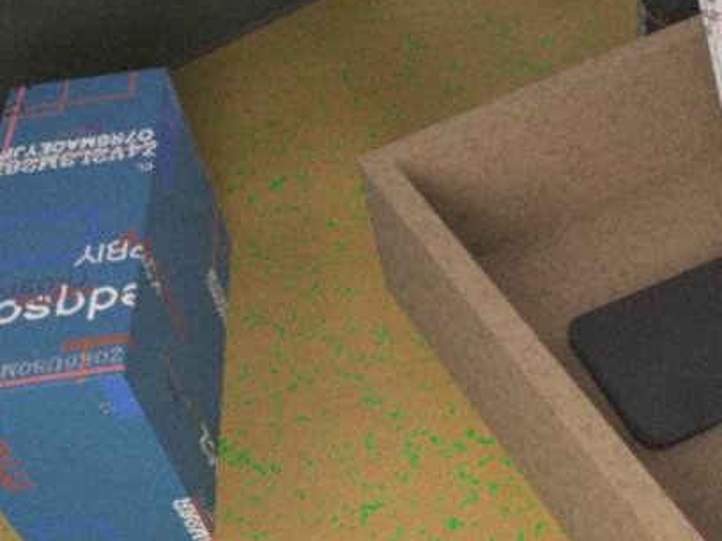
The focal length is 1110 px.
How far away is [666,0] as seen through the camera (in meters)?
0.517

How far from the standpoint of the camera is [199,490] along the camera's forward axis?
0.416 m

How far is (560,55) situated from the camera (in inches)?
23.65

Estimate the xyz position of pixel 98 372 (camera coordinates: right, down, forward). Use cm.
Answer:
(-8.0, 3.2, 35.6)

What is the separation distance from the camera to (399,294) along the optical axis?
48.3 centimetres

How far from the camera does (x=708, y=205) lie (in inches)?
19.60

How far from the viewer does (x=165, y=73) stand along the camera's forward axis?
465 millimetres

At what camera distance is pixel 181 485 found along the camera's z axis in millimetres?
397

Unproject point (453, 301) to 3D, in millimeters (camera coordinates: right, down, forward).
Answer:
(34, 11, 403)

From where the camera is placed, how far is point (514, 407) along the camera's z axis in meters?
0.388

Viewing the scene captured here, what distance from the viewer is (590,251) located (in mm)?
491
